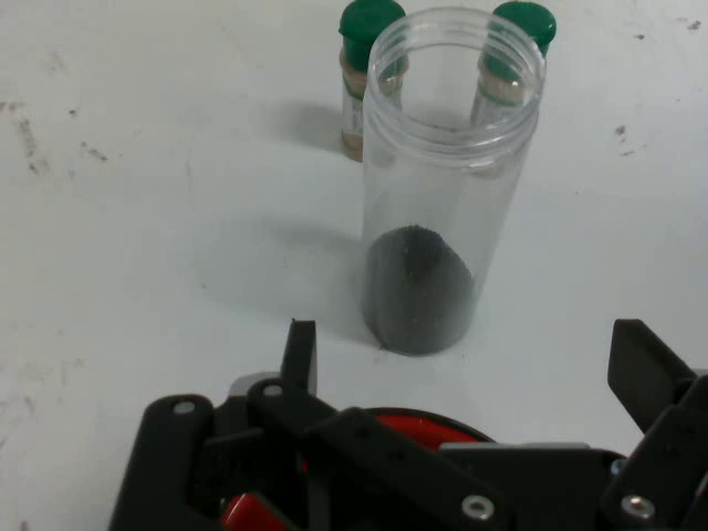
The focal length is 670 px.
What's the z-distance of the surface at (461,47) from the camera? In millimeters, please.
245 millimeters.

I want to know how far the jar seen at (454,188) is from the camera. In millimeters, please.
248 millimeters.

